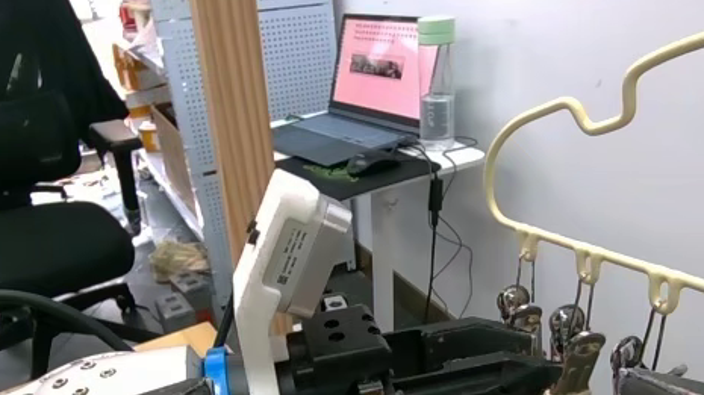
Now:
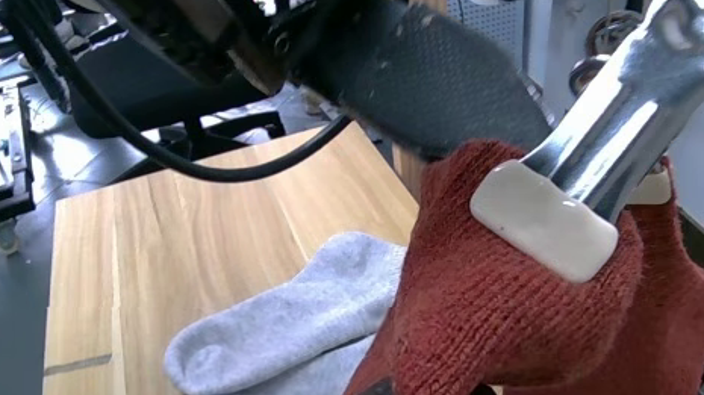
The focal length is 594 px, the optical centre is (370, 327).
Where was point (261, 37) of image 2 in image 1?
moved
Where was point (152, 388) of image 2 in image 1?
out of view
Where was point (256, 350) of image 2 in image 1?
out of view
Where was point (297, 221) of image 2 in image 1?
out of view
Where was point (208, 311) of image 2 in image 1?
out of view
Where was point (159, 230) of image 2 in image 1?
out of view
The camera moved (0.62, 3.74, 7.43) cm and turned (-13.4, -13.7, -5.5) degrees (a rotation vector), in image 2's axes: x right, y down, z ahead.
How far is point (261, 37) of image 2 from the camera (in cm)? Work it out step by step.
Same point in image 1: it moved, so can't triangulate
Depth by eye ≈ 12.9 cm
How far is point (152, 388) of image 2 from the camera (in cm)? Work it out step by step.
Same point in image 1: out of view, so can't triangulate
Depth by eye ≈ 37.3 cm
